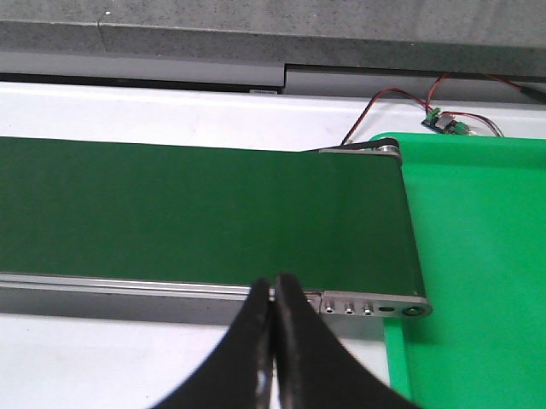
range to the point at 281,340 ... 8.7 cm.
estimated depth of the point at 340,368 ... 7.0 cm.
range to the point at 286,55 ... 51.9 cm.
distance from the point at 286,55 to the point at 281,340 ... 47.7 cm.
